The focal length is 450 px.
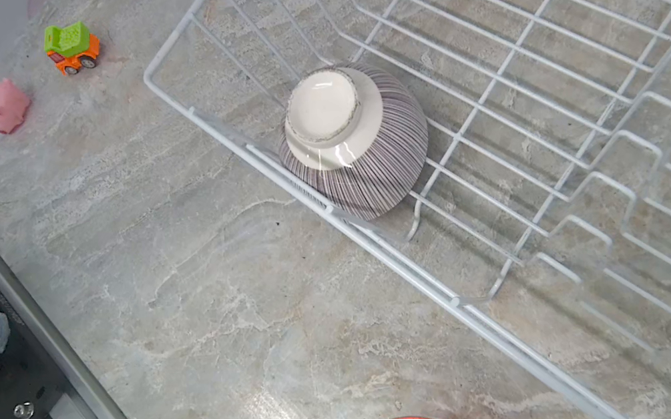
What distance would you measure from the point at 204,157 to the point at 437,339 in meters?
0.262

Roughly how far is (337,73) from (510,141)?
13.5 cm

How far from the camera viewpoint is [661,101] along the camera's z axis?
0.956 ft

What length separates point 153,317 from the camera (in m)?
0.407

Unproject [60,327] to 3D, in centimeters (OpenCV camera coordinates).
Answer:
(-23.7, 10.2, 44.3)

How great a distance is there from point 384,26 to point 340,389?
0.944 ft

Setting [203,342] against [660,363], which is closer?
[660,363]

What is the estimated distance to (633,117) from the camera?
0.298 meters

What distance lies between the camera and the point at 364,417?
0.308 m

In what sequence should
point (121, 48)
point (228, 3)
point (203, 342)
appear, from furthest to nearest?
1. point (121, 48)
2. point (228, 3)
3. point (203, 342)

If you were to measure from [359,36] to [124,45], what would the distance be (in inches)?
10.07

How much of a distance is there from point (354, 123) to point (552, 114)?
0.153 m

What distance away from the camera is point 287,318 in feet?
1.171

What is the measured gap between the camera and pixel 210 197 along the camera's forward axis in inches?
16.69

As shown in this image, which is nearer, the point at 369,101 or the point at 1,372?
the point at 369,101

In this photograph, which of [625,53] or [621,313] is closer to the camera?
[621,313]

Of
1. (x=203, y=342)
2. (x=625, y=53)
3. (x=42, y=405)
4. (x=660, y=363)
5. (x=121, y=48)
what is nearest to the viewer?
(x=660, y=363)

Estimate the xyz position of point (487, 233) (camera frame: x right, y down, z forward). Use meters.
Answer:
(0.111, 0.016, 0.314)

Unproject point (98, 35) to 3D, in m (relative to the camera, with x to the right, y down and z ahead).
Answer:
(-0.236, -0.164, 0.548)

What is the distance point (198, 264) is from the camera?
406 millimetres

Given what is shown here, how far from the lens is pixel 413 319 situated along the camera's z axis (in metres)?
0.316

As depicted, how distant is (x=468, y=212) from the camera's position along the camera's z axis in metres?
0.325

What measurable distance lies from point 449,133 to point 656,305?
187 millimetres
